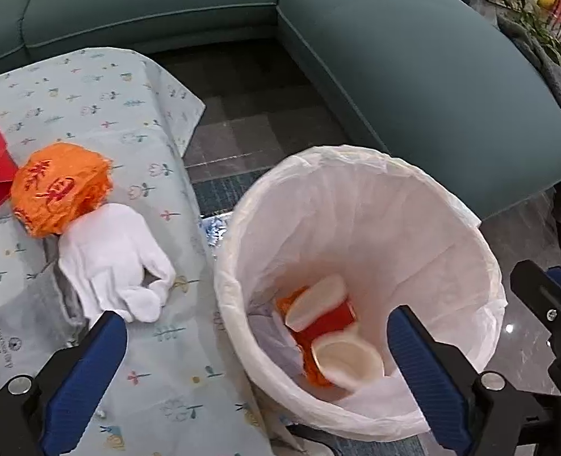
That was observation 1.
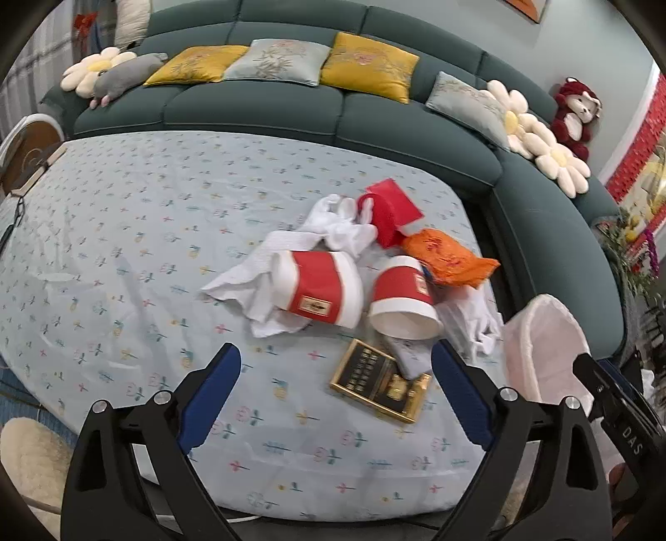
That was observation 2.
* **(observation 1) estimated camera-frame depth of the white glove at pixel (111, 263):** 23.1 centimetres.
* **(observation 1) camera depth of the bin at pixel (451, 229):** 32.4 centimetres.
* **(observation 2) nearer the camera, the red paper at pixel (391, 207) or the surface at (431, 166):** The red paper at pixel (391, 207).
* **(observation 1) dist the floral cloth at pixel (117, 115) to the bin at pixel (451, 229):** 36.7 centimetres.
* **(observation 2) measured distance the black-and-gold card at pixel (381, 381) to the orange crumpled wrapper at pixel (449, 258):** 18.1 centimetres.
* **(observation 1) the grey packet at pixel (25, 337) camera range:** 20.6 centimetres.
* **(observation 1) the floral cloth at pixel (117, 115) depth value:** 33.2 centimetres.
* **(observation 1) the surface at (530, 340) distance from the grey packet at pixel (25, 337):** 110.1 centimetres.
